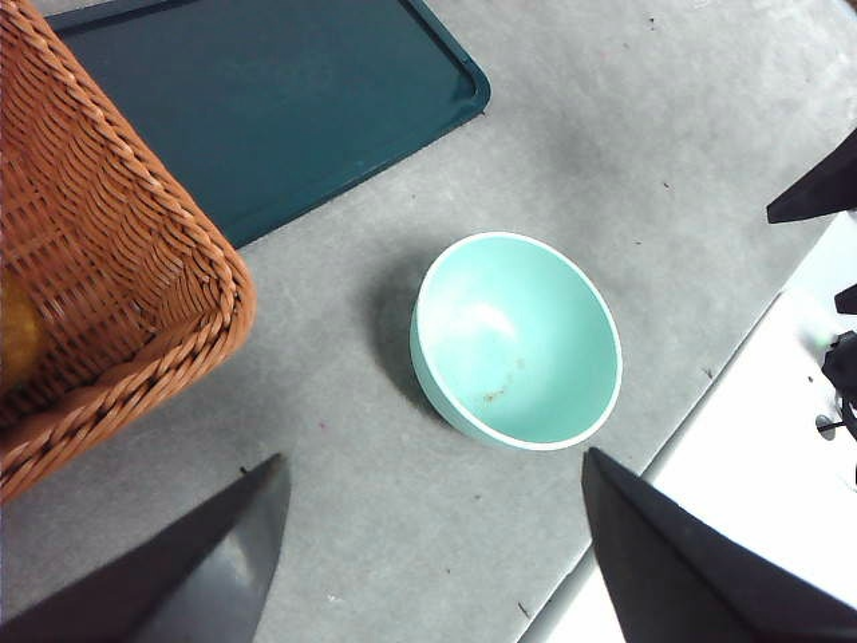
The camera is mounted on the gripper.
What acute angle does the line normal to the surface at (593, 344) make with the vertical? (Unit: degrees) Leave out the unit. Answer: 67
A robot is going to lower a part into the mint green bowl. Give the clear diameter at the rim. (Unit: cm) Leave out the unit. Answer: 11.2
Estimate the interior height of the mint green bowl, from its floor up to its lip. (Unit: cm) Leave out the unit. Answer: 5.3
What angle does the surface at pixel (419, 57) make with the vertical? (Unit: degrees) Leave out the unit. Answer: 89
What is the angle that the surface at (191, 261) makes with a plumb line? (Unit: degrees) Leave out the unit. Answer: 25
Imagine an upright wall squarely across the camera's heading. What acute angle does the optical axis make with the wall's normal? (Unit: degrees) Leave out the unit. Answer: 58
